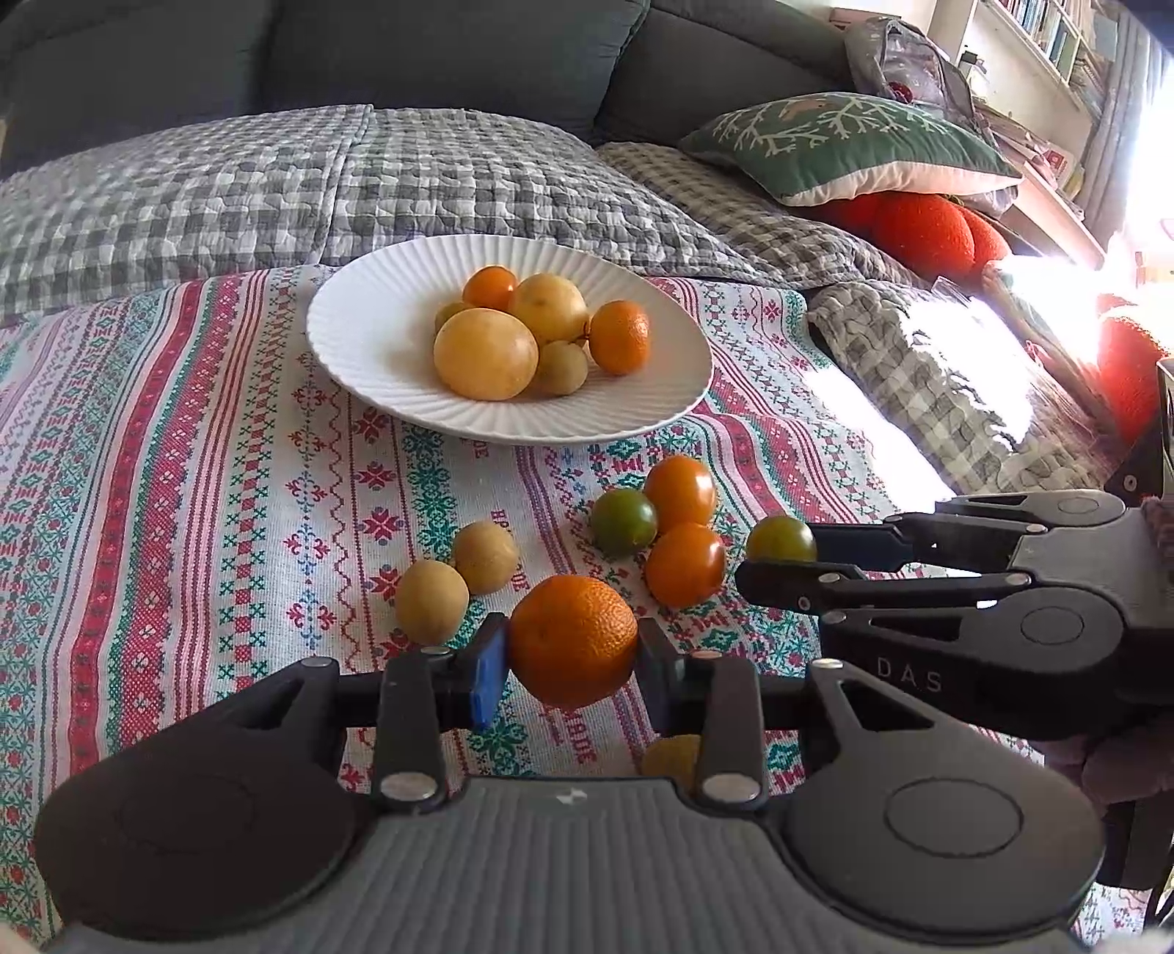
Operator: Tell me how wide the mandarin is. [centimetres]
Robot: Approximately 3.4 cm.
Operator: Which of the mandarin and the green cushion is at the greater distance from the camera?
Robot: The green cushion, by depth.
